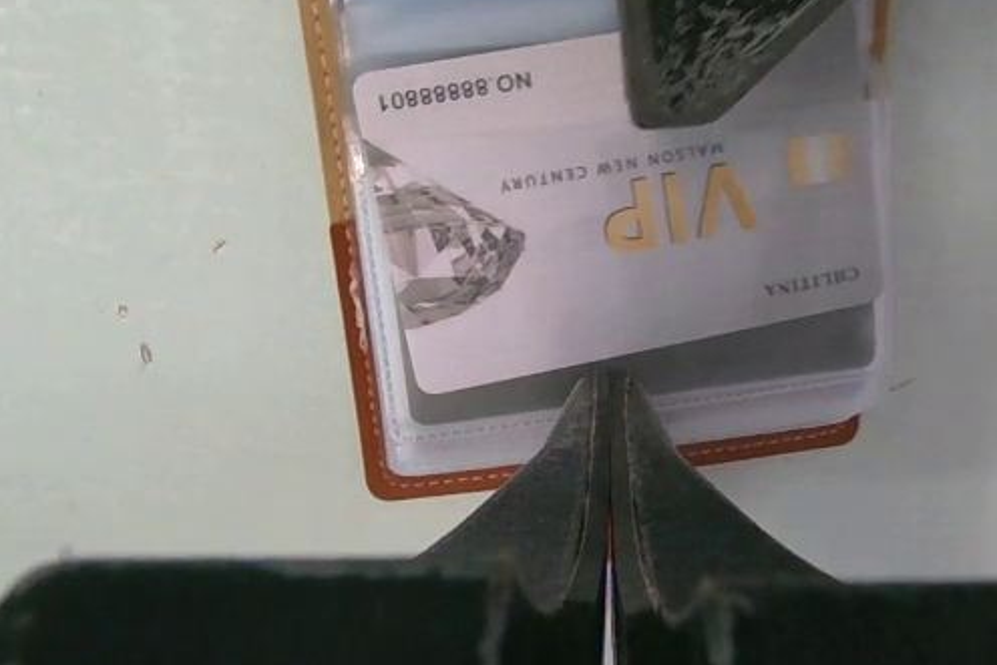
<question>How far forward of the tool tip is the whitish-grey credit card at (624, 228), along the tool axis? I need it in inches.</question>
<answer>0.8</answer>
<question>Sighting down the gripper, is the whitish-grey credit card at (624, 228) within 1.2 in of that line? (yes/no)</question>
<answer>Yes.</answer>
